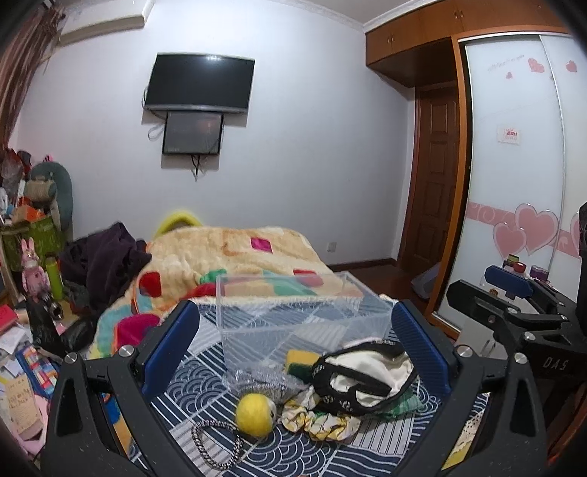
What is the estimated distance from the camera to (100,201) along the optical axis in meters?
1.20

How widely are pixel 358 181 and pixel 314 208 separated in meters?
0.51

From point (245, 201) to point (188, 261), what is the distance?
0.99 metres

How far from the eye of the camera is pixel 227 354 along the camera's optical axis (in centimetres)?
25.7

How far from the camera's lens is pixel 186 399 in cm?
20.3

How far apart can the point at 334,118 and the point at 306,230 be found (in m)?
0.99

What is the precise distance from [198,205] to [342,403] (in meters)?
1.58

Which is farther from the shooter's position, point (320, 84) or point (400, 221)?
point (400, 221)

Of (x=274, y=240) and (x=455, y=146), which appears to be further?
(x=455, y=146)

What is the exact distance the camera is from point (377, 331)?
0.32m

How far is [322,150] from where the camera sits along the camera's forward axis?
1786mm

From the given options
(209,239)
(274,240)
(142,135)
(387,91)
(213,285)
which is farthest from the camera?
(387,91)

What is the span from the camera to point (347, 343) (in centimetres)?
30.9

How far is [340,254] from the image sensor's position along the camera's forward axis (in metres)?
2.18

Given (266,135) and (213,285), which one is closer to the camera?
(213,285)

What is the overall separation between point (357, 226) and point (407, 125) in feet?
4.15

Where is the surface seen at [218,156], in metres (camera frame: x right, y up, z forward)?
(-0.522, 0.565, 1.488)

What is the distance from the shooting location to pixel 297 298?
479 mm

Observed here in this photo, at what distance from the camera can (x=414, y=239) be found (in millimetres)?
2166

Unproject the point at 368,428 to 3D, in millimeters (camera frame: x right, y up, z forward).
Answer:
(84, -217, 187)

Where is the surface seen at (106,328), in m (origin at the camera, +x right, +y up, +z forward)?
(-0.502, -0.242, 0.436)

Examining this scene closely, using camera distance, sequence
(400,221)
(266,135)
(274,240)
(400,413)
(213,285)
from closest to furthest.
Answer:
(400,413), (213,285), (274,240), (266,135), (400,221)

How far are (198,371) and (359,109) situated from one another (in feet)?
7.14
